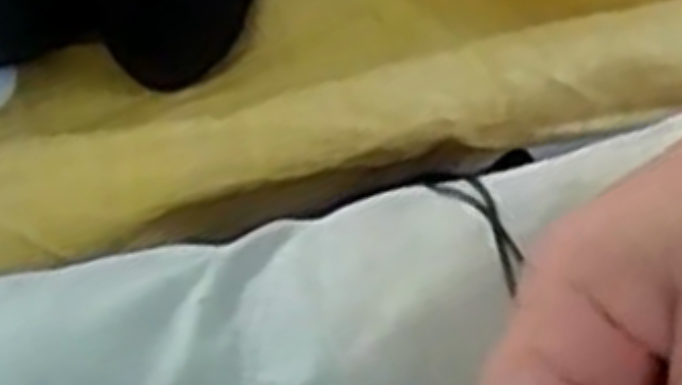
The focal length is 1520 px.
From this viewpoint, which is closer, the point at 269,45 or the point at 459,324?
the point at 459,324

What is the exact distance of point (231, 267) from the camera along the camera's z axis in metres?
0.404

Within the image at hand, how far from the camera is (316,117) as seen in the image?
65.3 cm

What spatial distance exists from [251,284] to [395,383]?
52mm

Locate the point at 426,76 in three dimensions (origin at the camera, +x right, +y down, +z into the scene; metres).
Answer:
(0.037, -0.050, 0.674)

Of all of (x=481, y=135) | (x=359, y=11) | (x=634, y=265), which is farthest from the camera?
(x=359, y=11)

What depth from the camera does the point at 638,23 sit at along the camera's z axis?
710 mm

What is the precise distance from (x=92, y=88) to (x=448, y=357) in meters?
0.543

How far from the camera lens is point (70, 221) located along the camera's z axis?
23.90 inches

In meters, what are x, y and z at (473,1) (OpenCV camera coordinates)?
(0.073, -0.107, 0.877)

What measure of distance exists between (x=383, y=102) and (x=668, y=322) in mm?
356

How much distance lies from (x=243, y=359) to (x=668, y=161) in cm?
11.3

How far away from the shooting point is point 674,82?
0.705m

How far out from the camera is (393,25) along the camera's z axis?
80.2 cm

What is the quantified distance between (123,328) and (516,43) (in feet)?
1.145

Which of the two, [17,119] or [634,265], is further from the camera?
[17,119]

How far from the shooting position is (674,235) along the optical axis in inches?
12.17

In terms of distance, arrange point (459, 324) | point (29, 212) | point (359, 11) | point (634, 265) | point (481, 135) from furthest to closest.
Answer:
1. point (359, 11)
2. point (481, 135)
3. point (29, 212)
4. point (459, 324)
5. point (634, 265)

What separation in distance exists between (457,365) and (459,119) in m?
0.310

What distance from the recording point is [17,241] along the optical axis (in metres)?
0.600

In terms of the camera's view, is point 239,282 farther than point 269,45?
No

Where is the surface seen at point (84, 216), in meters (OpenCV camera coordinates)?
(-0.103, 0.010, 0.608)

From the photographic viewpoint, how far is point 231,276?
40.2 cm
